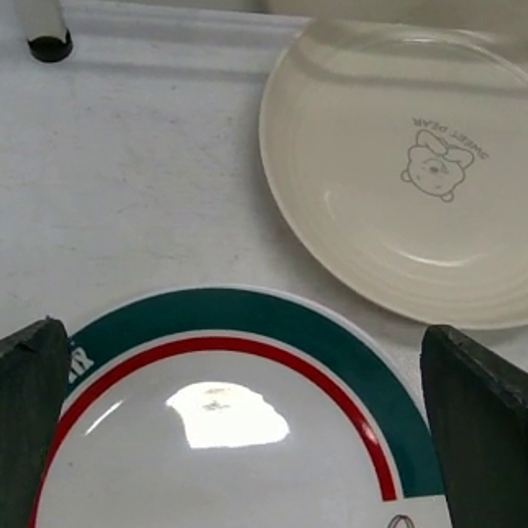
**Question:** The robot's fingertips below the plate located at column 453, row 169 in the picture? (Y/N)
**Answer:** Y

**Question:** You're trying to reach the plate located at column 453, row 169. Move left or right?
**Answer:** right

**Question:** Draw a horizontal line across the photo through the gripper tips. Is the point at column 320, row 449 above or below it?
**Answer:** below

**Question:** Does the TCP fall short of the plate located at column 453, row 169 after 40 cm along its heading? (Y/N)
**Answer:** N

